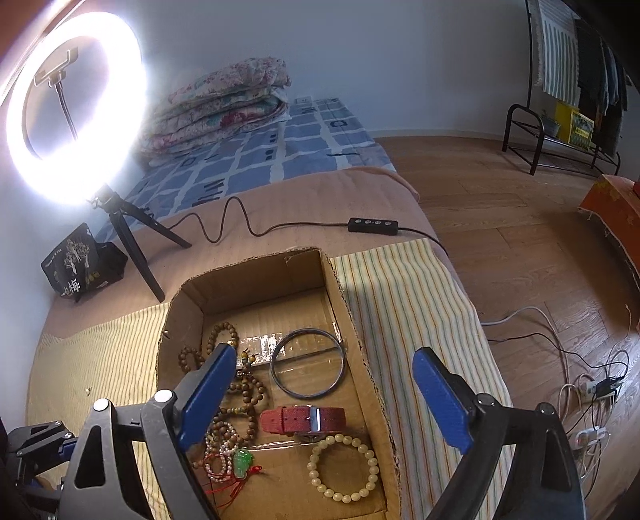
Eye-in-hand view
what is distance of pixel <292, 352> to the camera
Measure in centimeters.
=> ~23.5 centimeters.
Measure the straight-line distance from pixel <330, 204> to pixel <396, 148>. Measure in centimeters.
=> ~115.3 centimeters.
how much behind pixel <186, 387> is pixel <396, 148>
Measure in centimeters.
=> ~118.1 centimeters.
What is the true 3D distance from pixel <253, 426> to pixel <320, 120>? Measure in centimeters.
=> ~99.1 centimeters.
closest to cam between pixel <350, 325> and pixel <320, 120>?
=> Pixel <350, 325>.
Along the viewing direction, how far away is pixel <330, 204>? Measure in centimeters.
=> ~39.5 centimeters.
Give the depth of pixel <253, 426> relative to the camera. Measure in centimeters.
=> ~19.3 centimeters.
